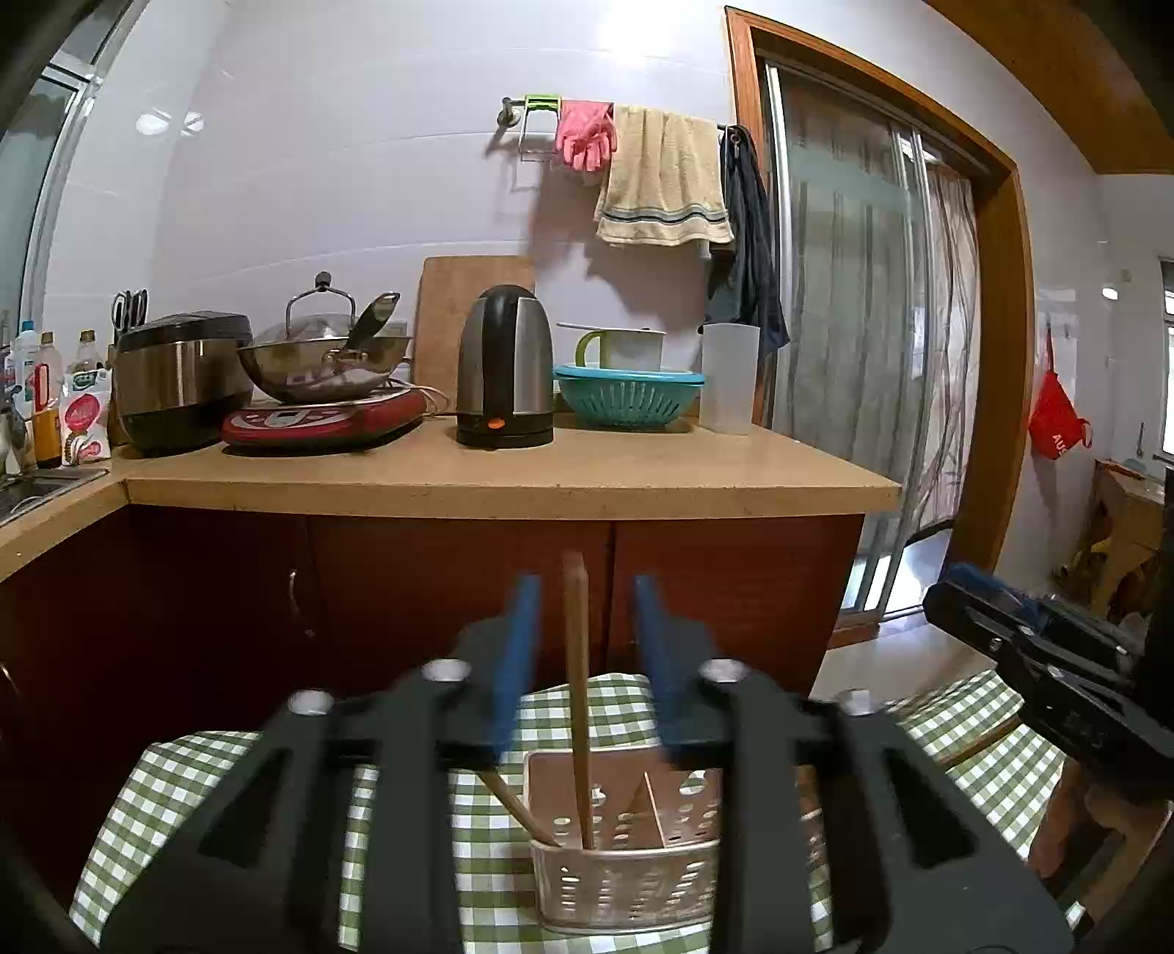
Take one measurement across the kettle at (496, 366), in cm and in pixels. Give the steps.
True span ~ 13.7 cm
Endpoints: (458, 366), (552, 366)
Span in the image = 552 - 458 = 94 px
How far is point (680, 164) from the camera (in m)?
0.818
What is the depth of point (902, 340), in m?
1.272
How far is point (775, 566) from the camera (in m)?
0.548
